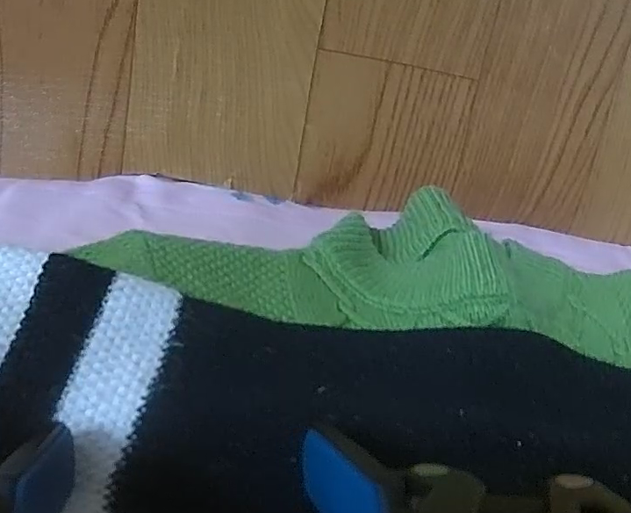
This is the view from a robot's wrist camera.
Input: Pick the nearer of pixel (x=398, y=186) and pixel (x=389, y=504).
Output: Pixel (x=389, y=504)
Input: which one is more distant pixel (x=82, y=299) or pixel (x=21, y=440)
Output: Pixel (x=82, y=299)
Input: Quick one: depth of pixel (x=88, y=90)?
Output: Approx. 11.3 inches
